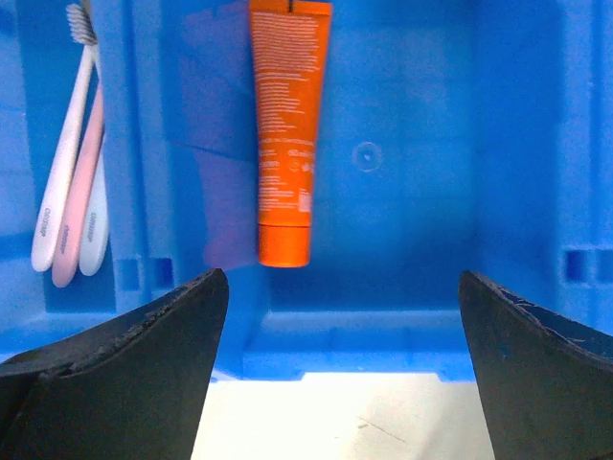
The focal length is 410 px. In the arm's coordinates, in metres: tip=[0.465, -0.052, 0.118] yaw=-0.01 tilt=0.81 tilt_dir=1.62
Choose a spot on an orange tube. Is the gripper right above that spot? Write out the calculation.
Orange tube: at (287, 23)
Going straight down, the gripper lands at: (354, 252)
Offset right in the picture ≈ -0.035 m
Offset up in the picture ≈ 0.129 m
Picture right, in the arm's axes = (cos(yaw), sin(yaw)) = (cos(-0.01), sin(-0.01)) = (1.000, -0.010)
Picture up, in the arm's axes = (-sin(yaw), cos(yaw)) = (0.010, 1.000)
Move = offset right * picture right + offset up * picture up = -0.035 * (1.000, -0.010) + 0.129 * (0.010, 1.000) = (-0.034, 0.129) m
New position = tip + move = (0.465, -0.052) + (-0.034, 0.129) = (0.431, 0.077) m
Length of the move = sqrt((-0.034)^2 + 0.129^2) = 0.133 m
Lined up (within 0.02 m)? 0.133 >= 0.02, so no
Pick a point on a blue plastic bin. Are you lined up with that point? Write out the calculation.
Blue plastic bin: at (533, 152)
Going straight down, the gripper lands at: (354, 252)
Offset right in the picture ≈ 0.074 m
Offset up in the picture ≈ 0.049 m
Picture right, in the arm's axes = (cos(yaw), sin(yaw)) = (cos(-0.01), sin(-0.01)) = (1.000, -0.010)
Picture up, in the arm's axes = (-sin(yaw), cos(yaw)) = (0.010, 1.000)
Move = offset right * picture right + offset up * picture up = 0.074 * (1.000, -0.010) + 0.049 * (0.010, 1.000) = (0.074, 0.048) m
New position = tip + move = (0.465, -0.052) + (0.074, 0.048) = (0.539, -0.004) m
Length of the move = sqrt(0.074^2 + 0.048^2) = 0.088 m
Lined up (within 0.02 m)? 0.088 >= 0.02, so no
